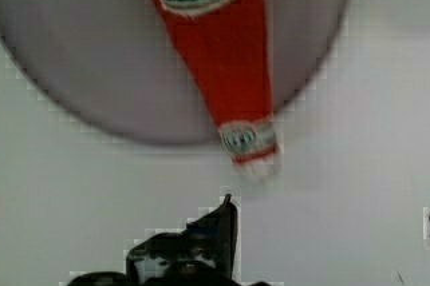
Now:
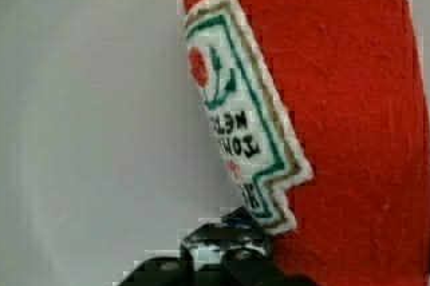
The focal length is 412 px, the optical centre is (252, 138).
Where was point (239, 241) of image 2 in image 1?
on the gripper
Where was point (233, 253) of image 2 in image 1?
on the gripper
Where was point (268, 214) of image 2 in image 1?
moved
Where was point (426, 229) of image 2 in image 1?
moved
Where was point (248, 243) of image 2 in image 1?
on the gripper
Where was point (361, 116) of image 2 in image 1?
out of view
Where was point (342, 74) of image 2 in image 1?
out of view
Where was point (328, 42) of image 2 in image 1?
out of view
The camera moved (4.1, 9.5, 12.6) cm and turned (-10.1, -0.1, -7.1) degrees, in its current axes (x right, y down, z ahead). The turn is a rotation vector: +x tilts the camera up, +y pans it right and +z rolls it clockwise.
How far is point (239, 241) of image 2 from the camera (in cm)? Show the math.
Match in image 1: it moves with the camera, so can't triangulate
Depth: about 12.0 cm
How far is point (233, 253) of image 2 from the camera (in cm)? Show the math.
Match in image 1: it moves with the camera, so can't triangulate
Depth: about 11.0 cm
